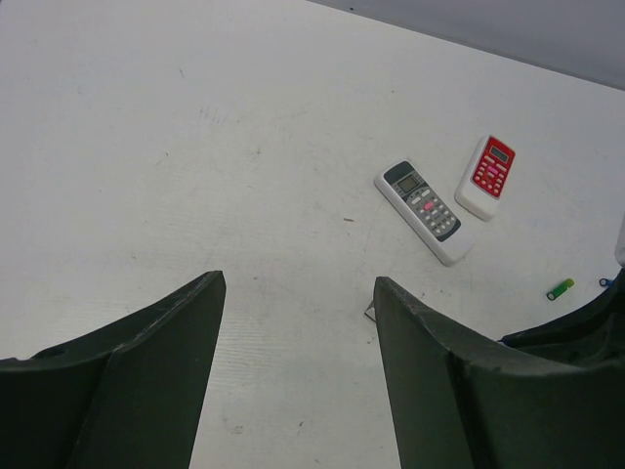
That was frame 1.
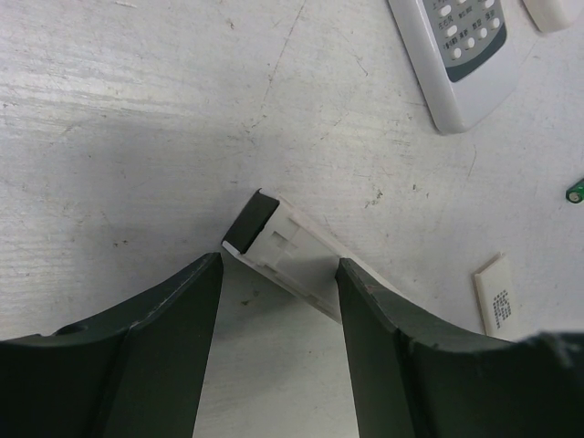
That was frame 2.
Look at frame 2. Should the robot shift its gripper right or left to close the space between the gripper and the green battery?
right

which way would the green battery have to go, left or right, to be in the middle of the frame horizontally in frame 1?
left

